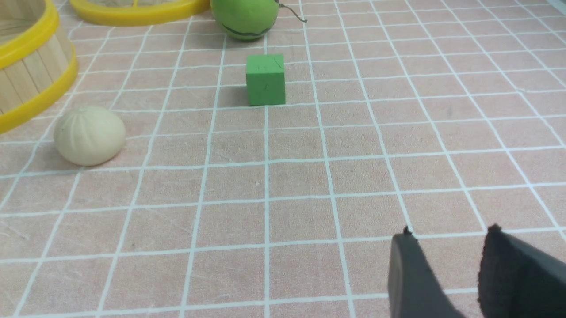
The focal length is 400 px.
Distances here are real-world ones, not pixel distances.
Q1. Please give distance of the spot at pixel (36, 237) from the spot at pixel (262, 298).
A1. 6.5 inches

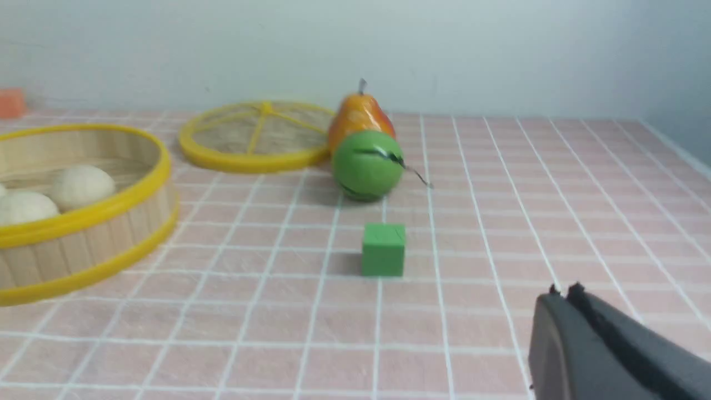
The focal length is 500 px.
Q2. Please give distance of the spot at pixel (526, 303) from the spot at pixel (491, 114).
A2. 16.9 inches

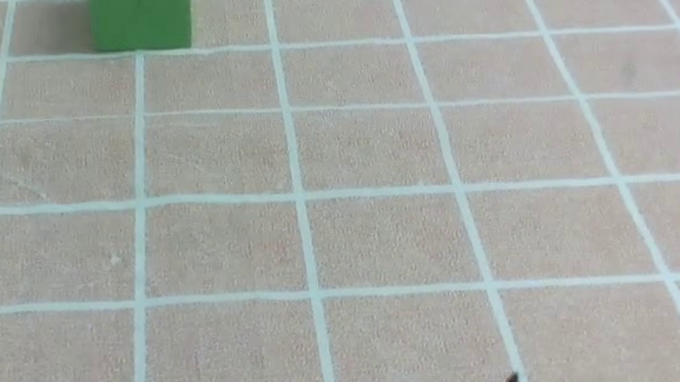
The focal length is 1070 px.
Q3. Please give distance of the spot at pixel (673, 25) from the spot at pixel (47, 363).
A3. 9.9 inches

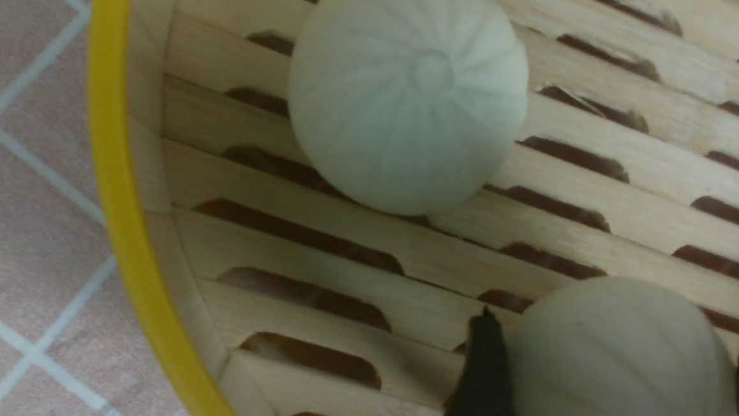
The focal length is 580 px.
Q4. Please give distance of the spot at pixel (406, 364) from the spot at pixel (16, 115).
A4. 5.1 inches

